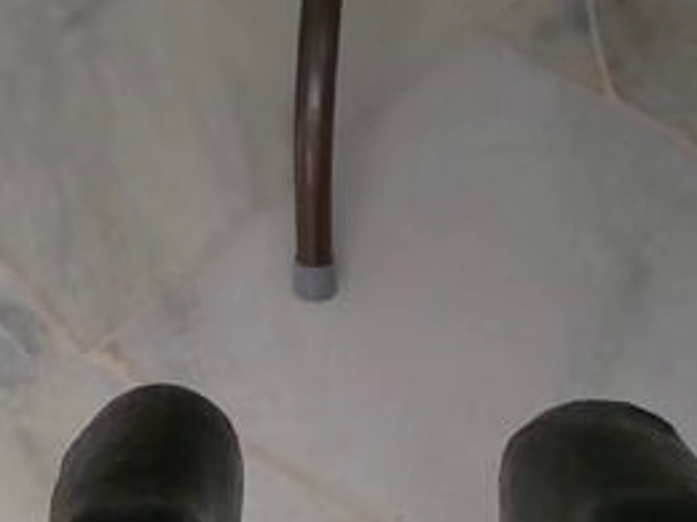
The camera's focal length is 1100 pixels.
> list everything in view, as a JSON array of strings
["brown tubular leg", "grey end cap", "tiled floor", "two dark gripper fingertips"]
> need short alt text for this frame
A brown tubular leg with a grey cap stands on a tiled floor, with two dark gripper fingertips at the bottom edge.
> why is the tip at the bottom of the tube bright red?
It isn't red, the tip is grey.
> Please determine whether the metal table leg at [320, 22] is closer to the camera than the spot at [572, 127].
Yep.
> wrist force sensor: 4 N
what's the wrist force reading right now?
4 N
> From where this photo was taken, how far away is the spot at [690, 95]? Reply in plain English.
The depth of the spot at [690, 95] is 649 millimeters.
